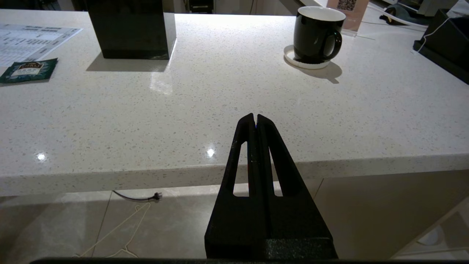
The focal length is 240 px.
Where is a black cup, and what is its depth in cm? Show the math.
Pixel: (320, 20)
Endpoints: (294, 32), (341, 39)
Apparent size = √((341 - 294)² + (39 - 32)²) = 48 px
Actual size ≈ 8.9 cm
Depth = focal length · actual size / apparent size = 240 · 8.9 / 48 = 44.5 cm
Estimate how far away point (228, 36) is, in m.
0.594
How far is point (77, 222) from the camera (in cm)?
109.0
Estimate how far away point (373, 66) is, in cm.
50.5
